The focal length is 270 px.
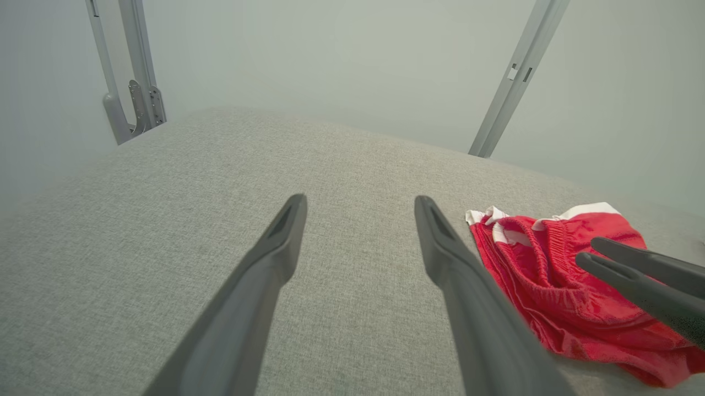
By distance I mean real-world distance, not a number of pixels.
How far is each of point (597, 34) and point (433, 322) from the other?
0.79m

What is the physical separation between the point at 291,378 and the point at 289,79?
0.73 metres

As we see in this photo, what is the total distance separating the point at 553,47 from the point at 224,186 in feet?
2.56

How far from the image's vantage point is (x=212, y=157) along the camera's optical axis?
32.3 cm

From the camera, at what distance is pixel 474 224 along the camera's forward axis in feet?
0.93

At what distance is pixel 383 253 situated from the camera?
0.24 meters

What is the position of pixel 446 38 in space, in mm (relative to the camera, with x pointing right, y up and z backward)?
(229, 366, -639)

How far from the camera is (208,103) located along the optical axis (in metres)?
0.81

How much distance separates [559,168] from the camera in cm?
78.0

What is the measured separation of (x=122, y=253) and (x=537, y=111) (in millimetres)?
881

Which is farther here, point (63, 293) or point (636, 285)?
point (63, 293)

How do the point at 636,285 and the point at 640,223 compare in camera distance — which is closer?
the point at 636,285

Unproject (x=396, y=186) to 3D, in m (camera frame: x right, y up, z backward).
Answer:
(0.055, 0.003, -0.327)

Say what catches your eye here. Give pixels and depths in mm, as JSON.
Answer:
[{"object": "shorts", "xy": [546, 275], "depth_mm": 208}]

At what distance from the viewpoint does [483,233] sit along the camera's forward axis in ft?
0.88

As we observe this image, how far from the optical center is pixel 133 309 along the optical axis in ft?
0.57

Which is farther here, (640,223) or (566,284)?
(640,223)

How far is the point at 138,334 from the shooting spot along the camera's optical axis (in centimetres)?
16.5
